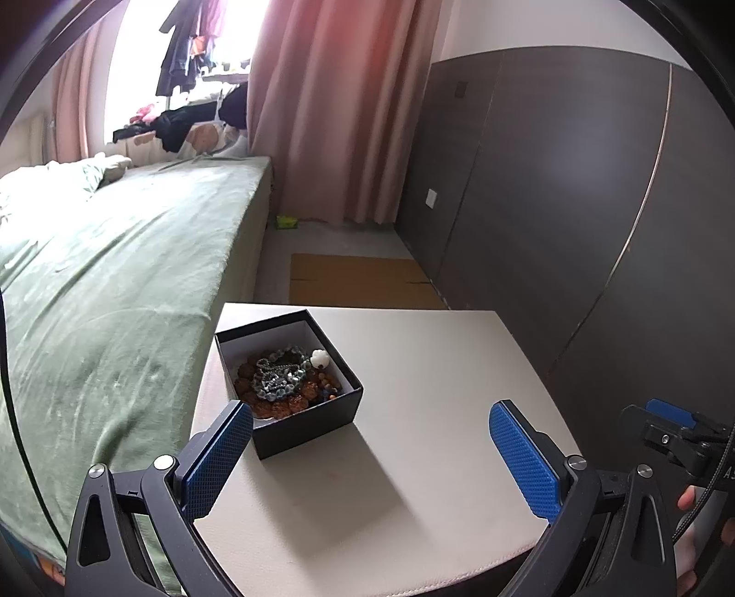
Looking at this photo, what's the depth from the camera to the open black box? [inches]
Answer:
~8.7 inches
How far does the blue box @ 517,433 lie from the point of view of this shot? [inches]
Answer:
no blue box in this image
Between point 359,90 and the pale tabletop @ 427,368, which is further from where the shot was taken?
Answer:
point 359,90
